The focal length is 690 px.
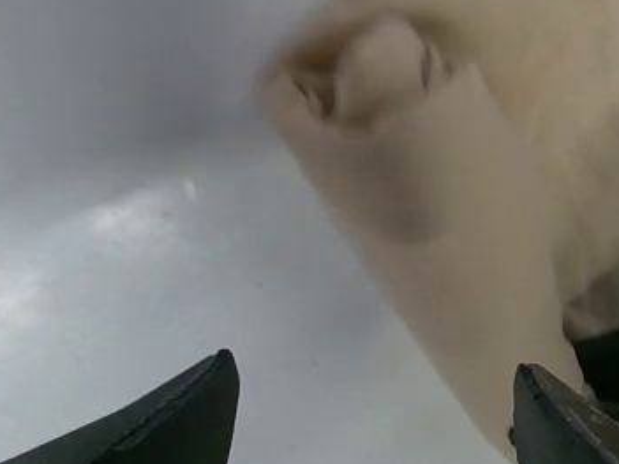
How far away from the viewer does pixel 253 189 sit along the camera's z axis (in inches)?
8.59

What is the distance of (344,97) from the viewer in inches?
8.11

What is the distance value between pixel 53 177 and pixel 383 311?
0.12 meters

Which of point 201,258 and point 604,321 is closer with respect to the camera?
point 201,258

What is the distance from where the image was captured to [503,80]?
0.23 metres

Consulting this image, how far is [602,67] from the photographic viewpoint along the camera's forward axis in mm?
244

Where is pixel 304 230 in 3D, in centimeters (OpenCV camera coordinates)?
(-0.1, 0.0, 22.9)

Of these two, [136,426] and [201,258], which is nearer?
[136,426]

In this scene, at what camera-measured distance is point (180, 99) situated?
20.1 cm

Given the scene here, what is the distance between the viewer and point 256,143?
8.40 inches

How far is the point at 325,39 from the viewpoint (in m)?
0.21

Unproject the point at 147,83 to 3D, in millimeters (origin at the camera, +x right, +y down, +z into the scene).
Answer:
(-43, -39, 196)

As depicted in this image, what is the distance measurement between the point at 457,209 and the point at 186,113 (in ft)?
0.27

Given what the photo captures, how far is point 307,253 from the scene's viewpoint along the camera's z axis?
0.765 ft

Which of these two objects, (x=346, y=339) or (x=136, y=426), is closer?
(x=136, y=426)

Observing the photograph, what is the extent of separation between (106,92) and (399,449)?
180 millimetres

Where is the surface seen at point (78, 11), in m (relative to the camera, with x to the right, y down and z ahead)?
(-0.057, -0.054, 0.185)

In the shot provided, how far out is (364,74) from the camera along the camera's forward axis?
0.680ft

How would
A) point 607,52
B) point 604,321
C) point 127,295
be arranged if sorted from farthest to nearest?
1. point 604,321
2. point 607,52
3. point 127,295

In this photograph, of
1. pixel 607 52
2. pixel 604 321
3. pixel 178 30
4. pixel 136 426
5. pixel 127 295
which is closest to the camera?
pixel 136 426

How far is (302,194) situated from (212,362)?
0.308 ft

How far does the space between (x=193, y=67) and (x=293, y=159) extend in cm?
4.0

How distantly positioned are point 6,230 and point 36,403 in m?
0.06
